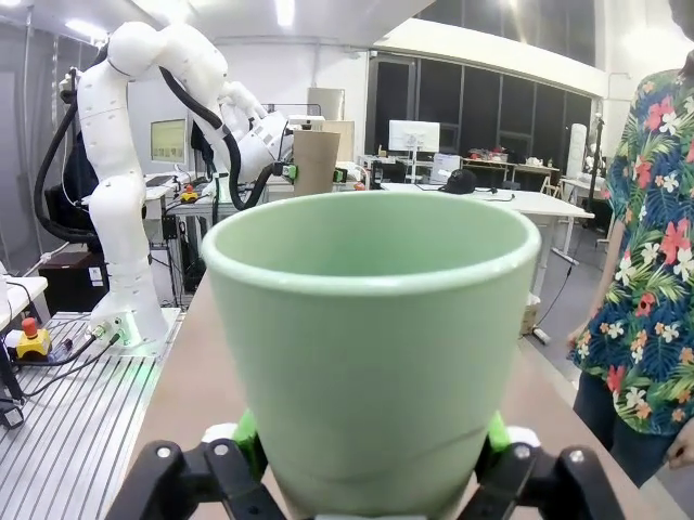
Pixel (x=603, y=361) sits 0.619 m from the camera.
Looking at pixel (x=564, y=20) and pixel (x=655, y=436), the one further back is pixel (x=564, y=20).
The estimated depth of pixel (x=331, y=208) from the camera is 0.117 m.
Between pixel (x=621, y=226) and pixel (x=332, y=66), the one lying at greater depth is pixel (x=332, y=66).
